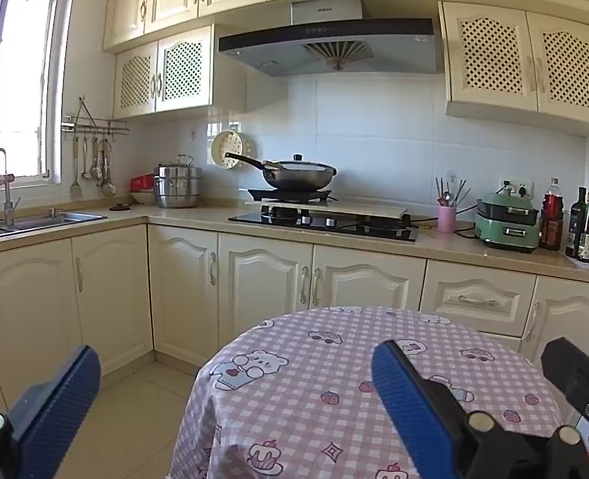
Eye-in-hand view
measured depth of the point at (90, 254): 4.2 feet
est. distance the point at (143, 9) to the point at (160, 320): 5.7 feet
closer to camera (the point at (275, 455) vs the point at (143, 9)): The point at (275, 455)
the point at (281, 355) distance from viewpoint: 1.9 feet
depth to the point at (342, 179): 5.9 feet
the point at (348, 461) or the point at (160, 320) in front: The point at (348, 461)
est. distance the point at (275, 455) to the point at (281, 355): 0.8 feet
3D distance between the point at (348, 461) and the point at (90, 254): 4.3 feet
